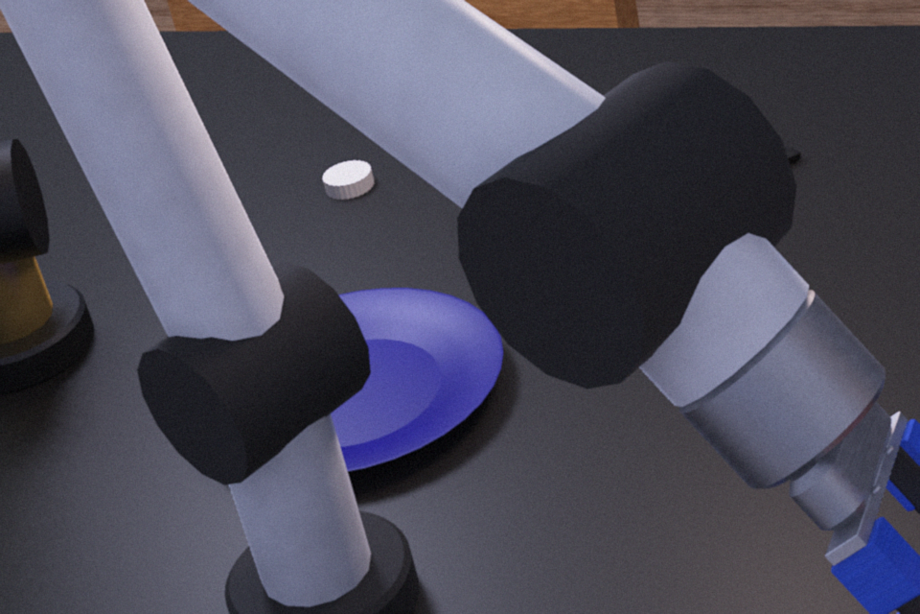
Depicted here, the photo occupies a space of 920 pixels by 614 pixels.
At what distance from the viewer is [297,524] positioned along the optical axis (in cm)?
108.5

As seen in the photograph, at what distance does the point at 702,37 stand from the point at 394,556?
838 millimetres

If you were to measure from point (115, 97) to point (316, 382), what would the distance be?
0.676 feet

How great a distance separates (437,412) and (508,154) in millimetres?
627

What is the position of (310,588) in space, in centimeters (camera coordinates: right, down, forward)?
(-9.6, 18.0, 111.3)

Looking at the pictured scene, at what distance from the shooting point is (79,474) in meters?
1.355

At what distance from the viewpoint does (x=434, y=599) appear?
3.794ft

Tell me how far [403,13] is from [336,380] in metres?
0.357

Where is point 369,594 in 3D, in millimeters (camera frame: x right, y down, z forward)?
(-58, 185, 1120)

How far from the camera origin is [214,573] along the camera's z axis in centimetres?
122.3

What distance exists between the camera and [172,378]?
102.7cm

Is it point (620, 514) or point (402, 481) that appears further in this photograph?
point (402, 481)

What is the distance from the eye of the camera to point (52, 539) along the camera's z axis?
129.1 cm

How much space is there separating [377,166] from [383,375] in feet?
1.202

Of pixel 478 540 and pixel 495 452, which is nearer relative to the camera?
pixel 478 540

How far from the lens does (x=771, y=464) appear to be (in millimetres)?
698

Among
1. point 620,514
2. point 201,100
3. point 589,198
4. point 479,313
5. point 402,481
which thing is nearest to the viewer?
point 589,198

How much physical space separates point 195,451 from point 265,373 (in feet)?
0.265

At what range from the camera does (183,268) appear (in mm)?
1003

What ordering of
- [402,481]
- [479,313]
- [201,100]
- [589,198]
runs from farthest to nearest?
[201,100] > [479,313] > [402,481] > [589,198]

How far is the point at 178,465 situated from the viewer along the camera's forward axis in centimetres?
133.9

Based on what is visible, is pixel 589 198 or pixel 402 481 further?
pixel 402 481

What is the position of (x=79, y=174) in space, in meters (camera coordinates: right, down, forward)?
(-0.396, -0.138, 1.807)
